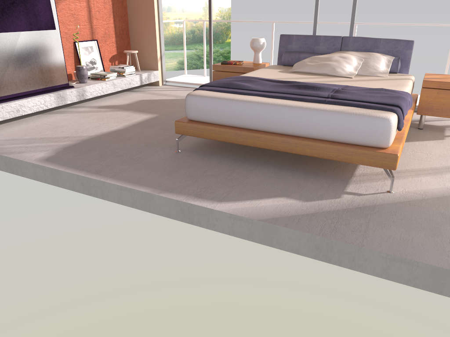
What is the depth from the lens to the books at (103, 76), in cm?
602.1
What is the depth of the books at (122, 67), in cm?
630.8
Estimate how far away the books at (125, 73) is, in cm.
633.0
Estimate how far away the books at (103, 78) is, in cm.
602.8
